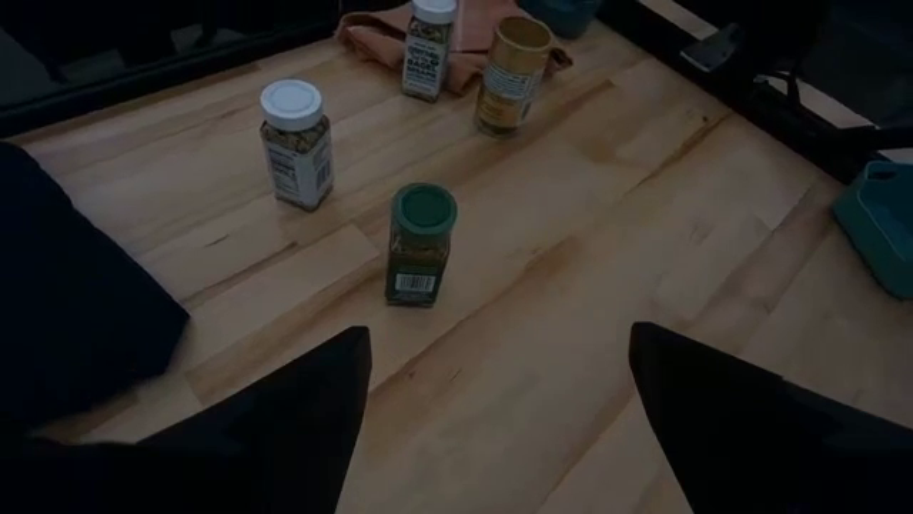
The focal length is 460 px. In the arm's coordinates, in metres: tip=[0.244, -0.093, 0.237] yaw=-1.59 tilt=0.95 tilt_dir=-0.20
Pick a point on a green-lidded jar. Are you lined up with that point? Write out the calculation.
Green-lidded jar: pixel (422, 216)
Going straight down, the gripper lands at: (387, 485)
Gap right in the image ≈ 0.000 m
Gap up in the image ≈ 0.151 m
Image right, in the arm's axes = (cos(yaw), sin(yaw)) = (cos(-1.59), sin(-1.59)) = (-0.019, -1.000)
Image up, in the arm's axes = (-sin(yaw), cos(yaw)) = (1.000, -0.019)
Move = gap right × image right + gap up × image up = 0.000 × (-0.019, -1.000) + 0.151 × (1.000, -0.019) = (0.151, -0.003) m
Target = tip + move = (0.244, -0.093) + (0.151, -0.003) = (0.395, -0.096) m
Length of the move = √(0.151² + (-0.003)²) = 0.151 m
Lined up (within 0.02 m)? 0.151 ≥ 0.02, so no
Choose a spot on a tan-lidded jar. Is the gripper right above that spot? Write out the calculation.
Tan-lidded jar: pixel (518, 54)
Going straight down, the gripper lands at: (387, 485)
Gap right in the image ≈ 0.083 m
Gap up in the image ≈ 0.360 m
Image right, in the arm's axes = (cos(yaw), sin(yaw)) = (cos(-1.59), sin(-1.59)) = (-0.019, -1.000)
Image up, in the arm's axes = (-sin(yaw), cos(yaw)) = (1.000, -0.019)
Move = gap right × image right + gap up × image up = 0.083 × (-0.019, -1.000) + 0.360 × (1.000, -0.019) = (0.358, -0.090) m
Target = tip + move = (0.244, -0.093) + (0.358, -0.090) = (0.602, -0.183) m
Length of the move = √(0.358² + (-0.090)²) = 0.369 m
Lined up (within 0.02 m)? 0.369 ≥ 0.02, so no
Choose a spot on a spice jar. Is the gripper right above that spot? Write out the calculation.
Spice jar: pixel (296, 126)
Going straight down, the gripper lands at: (387, 485)
Gap right in the image ≈ -0.097 m
Gap up in the image ≈ 0.230 m
Image right, in the arm's axes = (cos(yaw), sin(yaw)) = (cos(-1.59), sin(-1.59)) = (-0.019, -1.000)
Image up, in the arm's axes = (-sin(yaw), cos(yaw)) = (1.000, -0.019)
Move = gap right × image right + gap up × image up = -0.097 × (-0.019, -1.000) + 0.230 × (1.000, -0.019) = (0.232, 0.093) m
Target = tip + move = (0.244, -0.093) + (0.232, 0.093) = (0.476, 0.000) m
Length of the move = √(0.232² + 0.093²) = 0.250 m
Lined up (within 0.02 m)? 0.250 ≥ 0.02, so no
